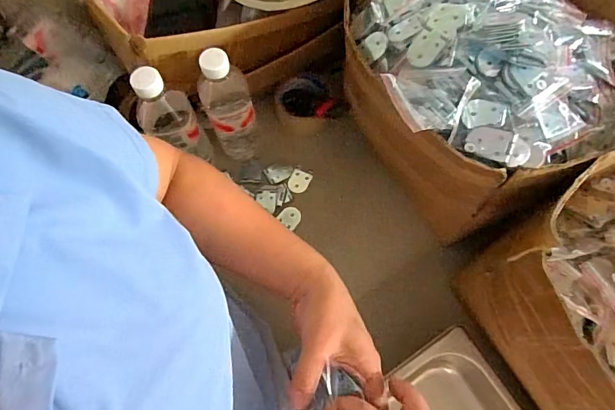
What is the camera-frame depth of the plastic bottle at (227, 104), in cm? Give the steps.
Edge pixels: (213, 47), (241, 161)
True size across the view ~ 16.1 cm
Size in pixels = sqrt((241 - 213)**2 + (161 - 47)**2) = 117 px
Focal length ~ 420 px
Distance = focal length * true size / size in pixels = 420 * 16.1 / 117 = 57.8 cm
